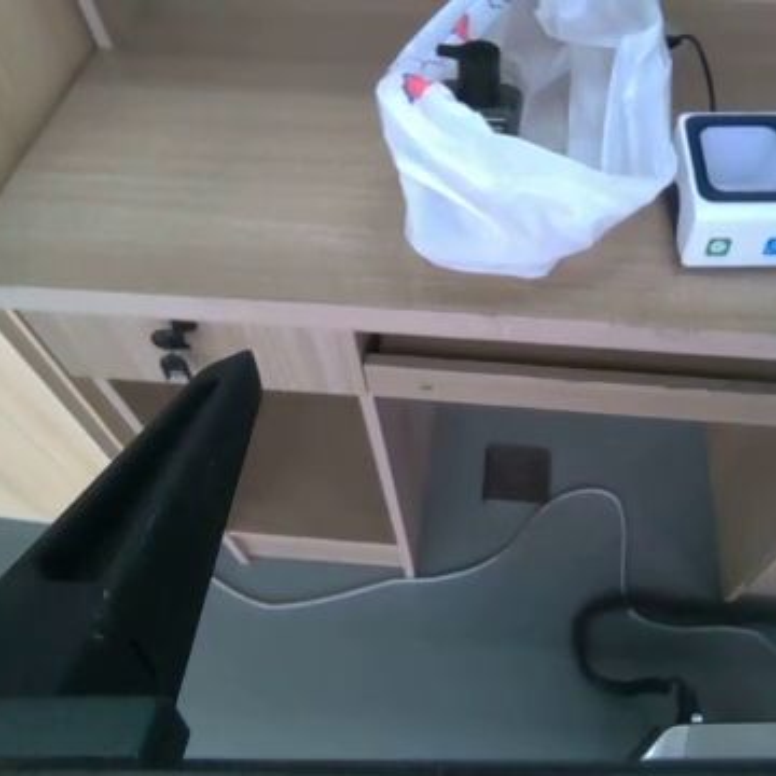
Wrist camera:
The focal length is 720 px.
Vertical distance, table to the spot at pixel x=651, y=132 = 6.8 cm
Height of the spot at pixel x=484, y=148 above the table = 10.8 cm
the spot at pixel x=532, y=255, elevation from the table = 3.6 cm
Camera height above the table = 41.6 cm
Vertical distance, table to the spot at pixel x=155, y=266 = 0.0 cm
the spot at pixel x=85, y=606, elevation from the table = 33.7 cm
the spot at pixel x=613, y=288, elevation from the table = 0.0 cm
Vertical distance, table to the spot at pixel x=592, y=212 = 5.7 cm
